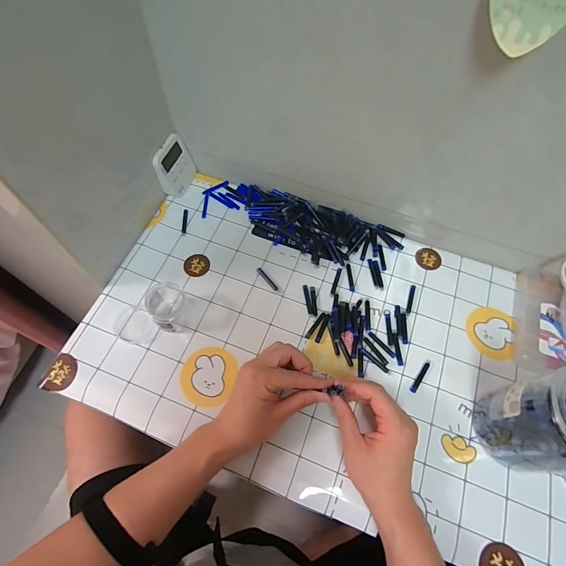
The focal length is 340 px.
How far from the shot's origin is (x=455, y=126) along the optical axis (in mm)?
413

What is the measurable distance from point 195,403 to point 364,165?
0.41 m

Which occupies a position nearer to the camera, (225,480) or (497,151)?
(497,151)

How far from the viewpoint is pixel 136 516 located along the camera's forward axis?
32.0 centimetres

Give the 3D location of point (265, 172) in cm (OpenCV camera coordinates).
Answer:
(-3.0, -18.7, 59.0)

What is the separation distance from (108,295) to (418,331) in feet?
1.49

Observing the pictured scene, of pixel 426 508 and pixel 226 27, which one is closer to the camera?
pixel 426 508

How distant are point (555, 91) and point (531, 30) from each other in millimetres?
76

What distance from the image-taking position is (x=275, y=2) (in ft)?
1.34

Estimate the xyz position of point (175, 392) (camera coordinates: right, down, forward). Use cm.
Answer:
(-14.1, 14.3, 44.2)

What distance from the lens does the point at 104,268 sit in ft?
1.65

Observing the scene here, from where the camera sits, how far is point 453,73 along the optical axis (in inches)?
14.64

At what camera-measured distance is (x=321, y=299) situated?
517mm

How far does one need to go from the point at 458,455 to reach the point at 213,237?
1.512 feet

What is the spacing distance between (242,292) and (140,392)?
0.639 feet

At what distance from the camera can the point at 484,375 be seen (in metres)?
0.48

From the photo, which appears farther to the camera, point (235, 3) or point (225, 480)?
point (225, 480)

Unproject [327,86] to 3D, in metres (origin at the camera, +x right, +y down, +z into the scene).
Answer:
(0.057, -0.254, 0.457)

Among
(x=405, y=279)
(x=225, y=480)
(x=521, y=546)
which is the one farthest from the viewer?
(x=225, y=480)

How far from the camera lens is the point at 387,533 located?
0.34 m

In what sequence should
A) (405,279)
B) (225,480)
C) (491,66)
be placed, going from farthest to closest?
(225,480)
(405,279)
(491,66)

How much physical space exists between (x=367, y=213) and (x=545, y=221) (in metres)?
0.24

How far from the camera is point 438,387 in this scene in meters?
0.47
